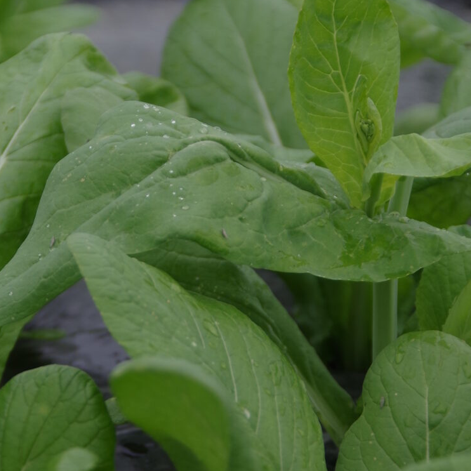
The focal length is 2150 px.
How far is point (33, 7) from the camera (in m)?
1.238
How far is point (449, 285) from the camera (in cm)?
96.2
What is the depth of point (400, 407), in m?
0.896
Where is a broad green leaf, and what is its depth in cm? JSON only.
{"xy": [195, 205], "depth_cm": 88.5}
